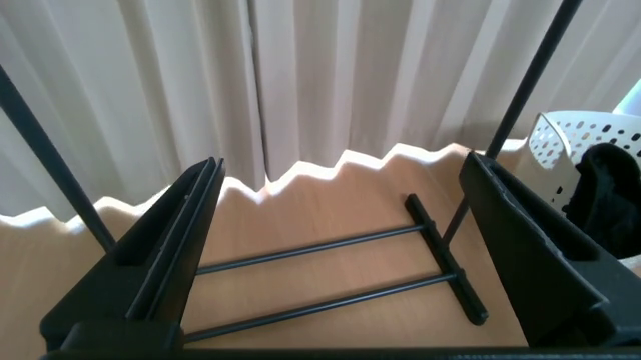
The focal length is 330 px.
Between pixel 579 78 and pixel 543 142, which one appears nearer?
pixel 543 142

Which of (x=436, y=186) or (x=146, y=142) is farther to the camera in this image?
(x=436, y=186)

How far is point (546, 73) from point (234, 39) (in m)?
0.98

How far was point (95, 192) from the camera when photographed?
945 mm

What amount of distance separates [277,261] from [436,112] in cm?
68.9

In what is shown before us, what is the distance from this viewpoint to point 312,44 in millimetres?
810

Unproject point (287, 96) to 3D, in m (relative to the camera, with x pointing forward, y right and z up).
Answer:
(0.887, -0.078, 0.215)

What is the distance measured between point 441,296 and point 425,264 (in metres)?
0.09

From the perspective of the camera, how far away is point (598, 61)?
107.2 cm

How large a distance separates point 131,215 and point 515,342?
1072mm

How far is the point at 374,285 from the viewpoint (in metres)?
0.84

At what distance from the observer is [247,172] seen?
3.265ft

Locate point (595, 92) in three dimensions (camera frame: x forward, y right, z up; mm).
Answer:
(1176, 1008, 300)

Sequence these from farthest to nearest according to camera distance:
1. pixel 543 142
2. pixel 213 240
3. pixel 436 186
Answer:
pixel 436 186, pixel 213 240, pixel 543 142

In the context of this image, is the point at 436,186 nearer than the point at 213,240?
No

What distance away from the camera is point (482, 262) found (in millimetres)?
891

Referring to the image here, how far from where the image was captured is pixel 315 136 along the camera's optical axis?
101.0cm

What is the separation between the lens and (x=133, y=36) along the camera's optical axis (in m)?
0.69

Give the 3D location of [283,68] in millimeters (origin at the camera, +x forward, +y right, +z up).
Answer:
(826, -83, 270)

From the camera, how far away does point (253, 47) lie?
2.463 feet

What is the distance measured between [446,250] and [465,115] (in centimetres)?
50.5

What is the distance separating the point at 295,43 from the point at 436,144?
0.63 meters

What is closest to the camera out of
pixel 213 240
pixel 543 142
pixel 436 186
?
pixel 543 142
